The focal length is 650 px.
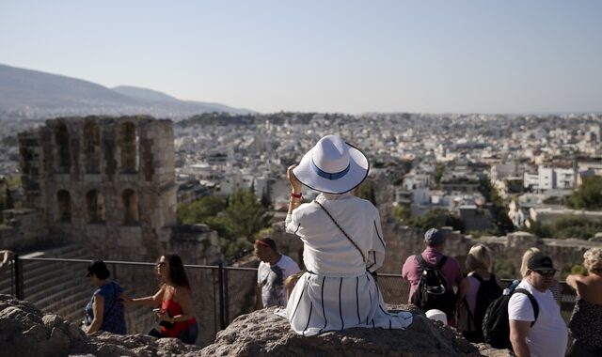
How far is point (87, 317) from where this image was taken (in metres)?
6.27

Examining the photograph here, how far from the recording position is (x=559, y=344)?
462cm

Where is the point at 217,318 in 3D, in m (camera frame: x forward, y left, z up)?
(12.69, 1.64, -2.74)

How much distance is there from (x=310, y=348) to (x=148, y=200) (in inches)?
422

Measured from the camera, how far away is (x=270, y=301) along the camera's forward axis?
6480 mm

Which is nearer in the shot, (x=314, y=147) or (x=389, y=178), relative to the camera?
(x=314, y=147)

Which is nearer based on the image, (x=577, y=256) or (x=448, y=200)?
(x=577, y=256)

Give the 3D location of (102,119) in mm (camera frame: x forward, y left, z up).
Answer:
(14375, 4427, 1308)

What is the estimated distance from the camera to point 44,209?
49.3 feet

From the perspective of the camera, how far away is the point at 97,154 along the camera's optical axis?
49.2 feet

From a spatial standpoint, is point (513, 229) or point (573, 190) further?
point (573, 190)

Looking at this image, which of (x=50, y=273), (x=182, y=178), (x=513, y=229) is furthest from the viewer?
(x=182, y=178)

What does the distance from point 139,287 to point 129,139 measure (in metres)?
3.38

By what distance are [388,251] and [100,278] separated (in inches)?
454

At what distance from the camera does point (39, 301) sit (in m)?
11.9

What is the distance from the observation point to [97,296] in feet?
19.6

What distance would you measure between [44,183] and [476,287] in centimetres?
1202

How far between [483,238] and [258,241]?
13711mm

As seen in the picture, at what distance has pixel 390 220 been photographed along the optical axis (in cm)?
1744

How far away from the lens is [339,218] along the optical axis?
418 centimetres

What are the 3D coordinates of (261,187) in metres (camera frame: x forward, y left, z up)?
(76.06, 4.71, -1.05)

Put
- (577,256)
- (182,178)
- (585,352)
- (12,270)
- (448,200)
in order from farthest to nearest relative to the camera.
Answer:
(182,178) → (448,200) → (577,256) → (12,270) → (585,352)

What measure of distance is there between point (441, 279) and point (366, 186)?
11754mm
